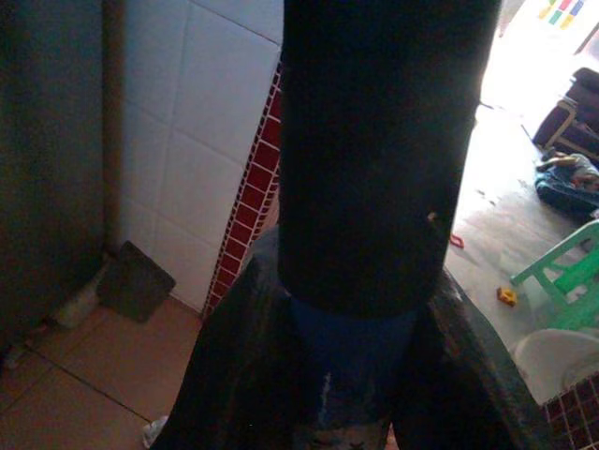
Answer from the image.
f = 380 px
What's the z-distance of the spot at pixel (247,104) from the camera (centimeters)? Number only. 67.3
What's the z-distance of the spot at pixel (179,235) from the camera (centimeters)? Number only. 91.0
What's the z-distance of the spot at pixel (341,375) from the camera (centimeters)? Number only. 6.3
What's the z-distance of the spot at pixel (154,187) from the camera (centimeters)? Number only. 86.7
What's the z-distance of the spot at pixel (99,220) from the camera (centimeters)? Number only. 83.7
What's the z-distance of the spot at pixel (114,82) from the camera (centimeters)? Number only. 76.6
